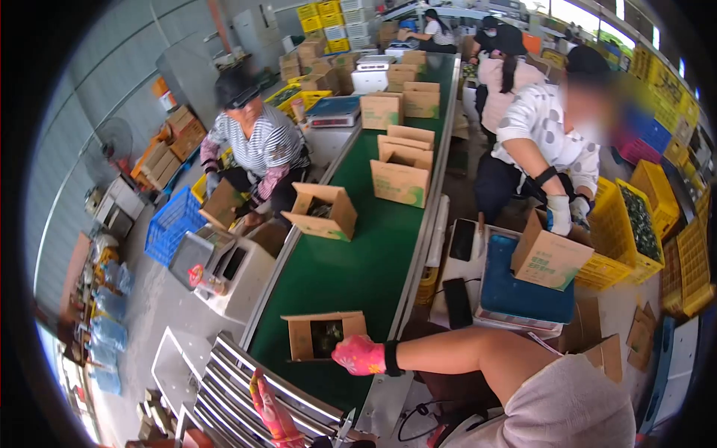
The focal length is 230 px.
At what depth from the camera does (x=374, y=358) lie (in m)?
0.36

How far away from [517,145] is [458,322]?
21.73 inches

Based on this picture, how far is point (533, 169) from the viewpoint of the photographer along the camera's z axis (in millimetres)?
473

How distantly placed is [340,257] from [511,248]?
23.51 inches

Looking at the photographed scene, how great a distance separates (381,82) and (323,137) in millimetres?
1274

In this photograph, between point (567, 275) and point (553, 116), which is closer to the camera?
point (567, 275)

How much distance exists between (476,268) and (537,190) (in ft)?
1.17

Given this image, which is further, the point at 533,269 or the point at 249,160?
the point at 249,160

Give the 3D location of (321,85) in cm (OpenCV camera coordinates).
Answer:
(-55.7, -148.8, 191.1)

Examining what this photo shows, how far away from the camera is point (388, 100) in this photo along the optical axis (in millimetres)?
964

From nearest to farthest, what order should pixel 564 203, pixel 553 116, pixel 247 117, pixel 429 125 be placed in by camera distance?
pixel 564 203, pixel 553 116, pixel 247 117, pixel 429 125

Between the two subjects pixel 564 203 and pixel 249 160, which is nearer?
pixel 564 203

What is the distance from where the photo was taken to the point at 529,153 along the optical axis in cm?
47.2

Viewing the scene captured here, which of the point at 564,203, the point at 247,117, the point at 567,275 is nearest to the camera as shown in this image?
the point at 564,203

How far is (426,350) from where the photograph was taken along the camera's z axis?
1.078 feet

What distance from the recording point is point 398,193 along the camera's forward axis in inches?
30.92

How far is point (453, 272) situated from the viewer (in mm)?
759

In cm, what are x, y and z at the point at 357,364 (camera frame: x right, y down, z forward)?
(-3.7, 24.2, 37.4)

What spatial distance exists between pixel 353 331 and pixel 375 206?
20.11 inches

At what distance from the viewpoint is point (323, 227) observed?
712mm

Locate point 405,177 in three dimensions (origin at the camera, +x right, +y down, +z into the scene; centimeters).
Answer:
(9.0, -17.6, 71.4)

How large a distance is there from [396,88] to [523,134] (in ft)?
3.92

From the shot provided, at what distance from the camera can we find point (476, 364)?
0.908 ft
